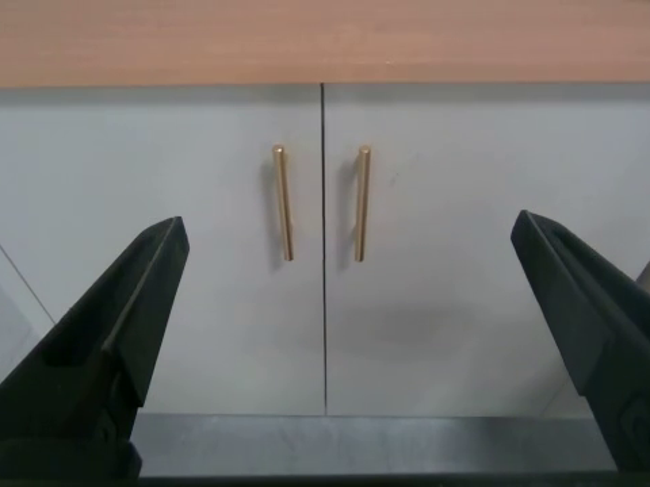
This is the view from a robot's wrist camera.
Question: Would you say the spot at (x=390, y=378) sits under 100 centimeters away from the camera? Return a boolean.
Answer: true

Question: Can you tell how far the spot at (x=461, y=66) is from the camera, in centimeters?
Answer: The spot at (x=461, y=66) sits about 34.5 centimeters away.

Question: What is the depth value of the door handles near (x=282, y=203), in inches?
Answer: The depth is 16.1 inches.

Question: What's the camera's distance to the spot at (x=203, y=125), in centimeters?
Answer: Roughly 38.4 centimeters from the viewpoint.

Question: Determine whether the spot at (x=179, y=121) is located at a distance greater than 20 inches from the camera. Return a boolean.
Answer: false

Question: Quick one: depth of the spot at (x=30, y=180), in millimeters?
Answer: It's 426 millimeters away.

